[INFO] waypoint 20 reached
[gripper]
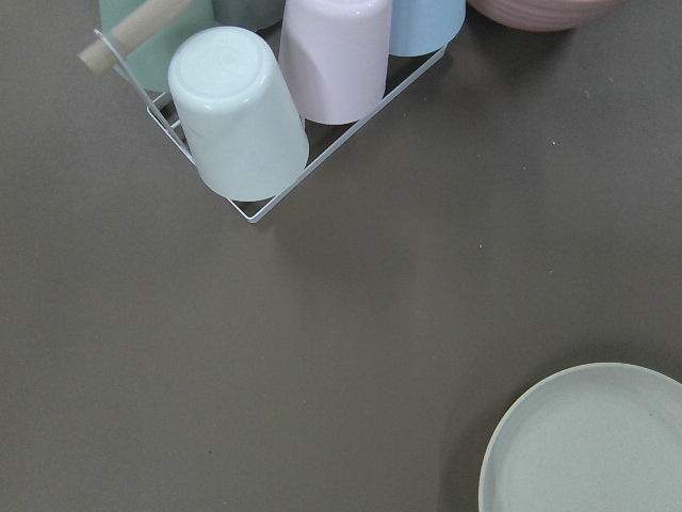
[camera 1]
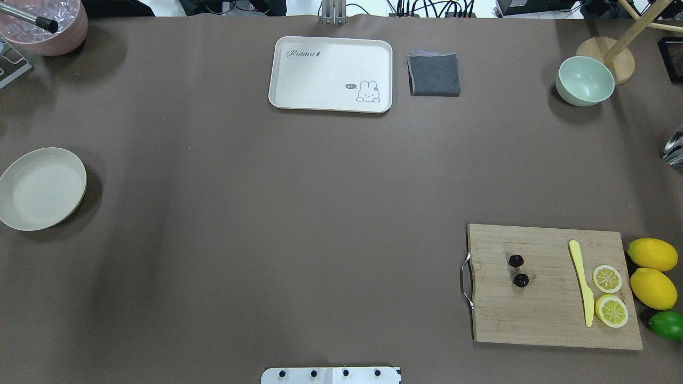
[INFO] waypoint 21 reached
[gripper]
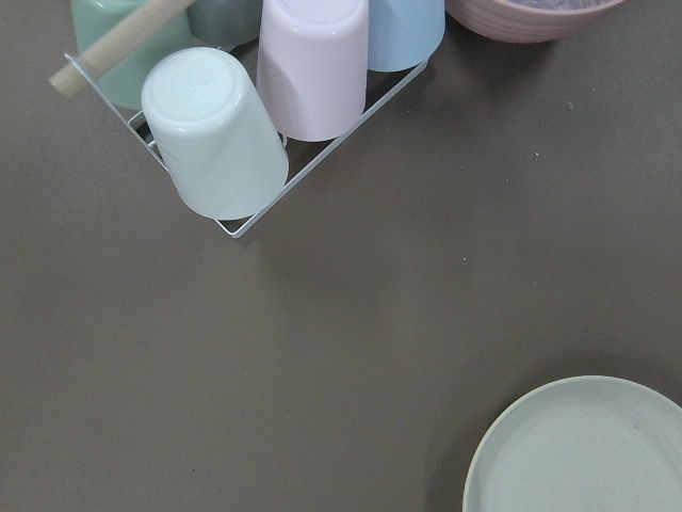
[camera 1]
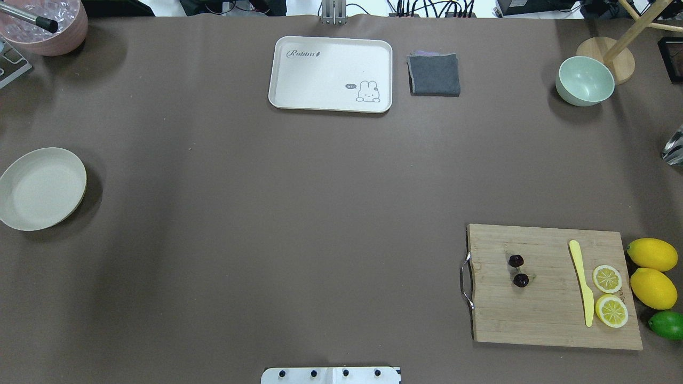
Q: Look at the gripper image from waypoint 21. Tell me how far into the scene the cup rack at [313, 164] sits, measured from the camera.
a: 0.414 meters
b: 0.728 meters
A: a: 0.414 meters
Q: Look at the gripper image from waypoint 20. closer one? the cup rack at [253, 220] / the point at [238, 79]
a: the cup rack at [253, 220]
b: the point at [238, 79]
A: b: the point at [238, 79]
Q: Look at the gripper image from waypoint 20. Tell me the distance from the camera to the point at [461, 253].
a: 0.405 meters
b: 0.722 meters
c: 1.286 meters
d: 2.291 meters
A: a: 0.405 meters
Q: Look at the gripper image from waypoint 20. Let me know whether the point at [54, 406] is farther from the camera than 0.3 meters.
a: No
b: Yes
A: b: Yes
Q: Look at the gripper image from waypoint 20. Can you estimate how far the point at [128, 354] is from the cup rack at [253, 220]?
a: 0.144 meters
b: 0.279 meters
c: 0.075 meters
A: a: 0.144 meters
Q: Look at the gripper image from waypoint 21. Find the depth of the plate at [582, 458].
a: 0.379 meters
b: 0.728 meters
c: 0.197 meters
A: a: 0.379 meters
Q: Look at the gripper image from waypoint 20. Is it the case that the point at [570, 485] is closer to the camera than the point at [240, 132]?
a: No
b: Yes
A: a: No
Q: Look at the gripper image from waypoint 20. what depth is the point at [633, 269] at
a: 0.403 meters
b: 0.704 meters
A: a: 0.403 meters
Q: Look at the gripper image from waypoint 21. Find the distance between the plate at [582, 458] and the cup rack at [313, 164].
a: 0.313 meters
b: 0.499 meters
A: a: 0.313 meters
